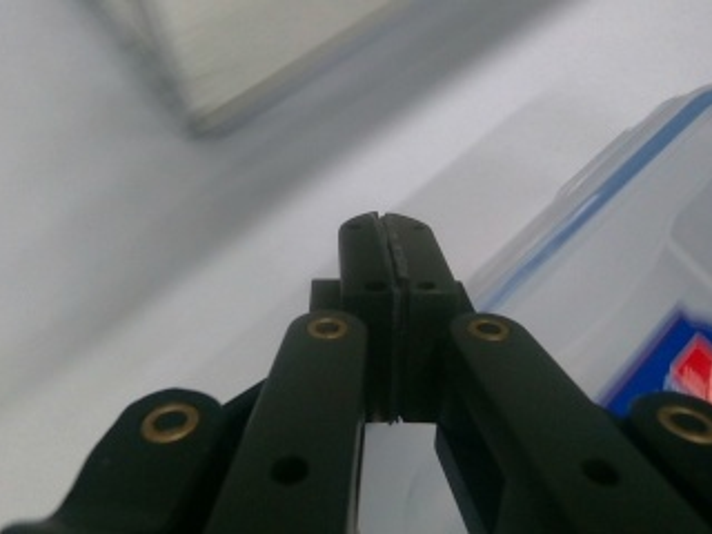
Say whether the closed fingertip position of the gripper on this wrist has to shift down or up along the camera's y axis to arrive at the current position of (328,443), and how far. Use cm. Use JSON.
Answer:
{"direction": "down", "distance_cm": 1.9}

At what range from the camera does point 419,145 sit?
20.8 cm

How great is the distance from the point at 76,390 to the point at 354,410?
0.142 m

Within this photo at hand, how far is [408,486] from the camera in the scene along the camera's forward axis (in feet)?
0.550

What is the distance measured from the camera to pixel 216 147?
0.197m

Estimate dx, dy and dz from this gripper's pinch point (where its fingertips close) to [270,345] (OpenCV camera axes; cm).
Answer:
(-3.9, 2.7, 6.5)

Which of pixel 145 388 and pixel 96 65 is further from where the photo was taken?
pixel 96 65

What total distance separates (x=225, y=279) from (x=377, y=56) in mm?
122

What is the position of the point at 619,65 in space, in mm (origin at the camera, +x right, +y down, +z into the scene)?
(127, -97, 233)

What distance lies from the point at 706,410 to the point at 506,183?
0.156 meters

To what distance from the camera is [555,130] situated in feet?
0.717

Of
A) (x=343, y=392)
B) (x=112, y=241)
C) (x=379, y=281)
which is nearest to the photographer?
(x=343, y=392)

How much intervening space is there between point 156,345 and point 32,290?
50 mm

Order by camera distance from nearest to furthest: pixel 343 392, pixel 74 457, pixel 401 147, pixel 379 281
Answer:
pixel 343 392, pixel 379 281, pixel 74 457, pixel 401 147

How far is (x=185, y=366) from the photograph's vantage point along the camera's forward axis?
171 mm

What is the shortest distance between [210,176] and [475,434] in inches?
6.17

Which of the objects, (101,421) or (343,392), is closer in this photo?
(343,392)

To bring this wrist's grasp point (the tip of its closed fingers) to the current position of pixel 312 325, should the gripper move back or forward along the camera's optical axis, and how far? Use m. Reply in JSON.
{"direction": "back", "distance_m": 0.031}

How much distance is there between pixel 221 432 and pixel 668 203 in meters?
0.207

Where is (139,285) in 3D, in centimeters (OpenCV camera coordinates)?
(-8.1, 0.7, 17.7)

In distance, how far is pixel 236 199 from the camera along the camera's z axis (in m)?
0.192

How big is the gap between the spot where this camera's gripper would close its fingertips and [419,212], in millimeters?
93

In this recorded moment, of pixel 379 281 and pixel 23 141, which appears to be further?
pixel 23 141

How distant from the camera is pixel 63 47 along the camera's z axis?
0.202 metres

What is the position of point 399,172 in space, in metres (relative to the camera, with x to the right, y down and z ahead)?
(0.018, -0.040, 0.204)

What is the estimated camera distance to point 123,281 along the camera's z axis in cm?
17.7

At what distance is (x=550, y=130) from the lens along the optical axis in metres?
0.218
